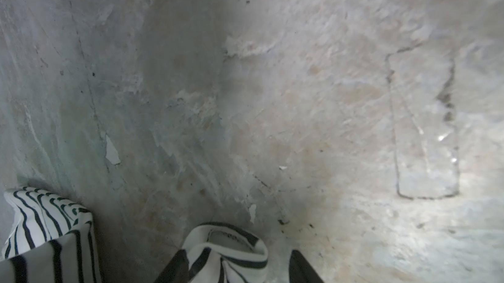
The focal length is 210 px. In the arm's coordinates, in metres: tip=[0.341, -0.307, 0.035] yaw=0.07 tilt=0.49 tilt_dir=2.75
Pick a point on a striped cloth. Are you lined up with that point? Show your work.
Striped cloth: pixel (225, 271)
Where the gripper would land: (258, 223)
Offset right in the picture ≈ -0.011 m
Offset up in the picture ≈ -0.018 m
Picture right, in the arm's axes = (cos(yaw), sin(yaw)) = (cos(0.07), sin(0.07)) = (0.998, 0.070)
Picture up, in the arm's axes = (-sin(yaw), cos(yaw)) = (-0.070, 0.998)
Move = offset right × picture right + offset up × picture up = -0.011 × (0.998, 0.070) + (-0.018) × (-0.070, 0.998) = (-0.010, -0.019) m
Goal = tip + move = (0.341, -0.307) + (-0.010, -0.019) = (0.331, -0.326) m
Distance to move = √((-0.010)² + (-0.019)²) = 0.021 m
Lined up (within 0.02 m)? 0.021 ≥ 0.02, so no
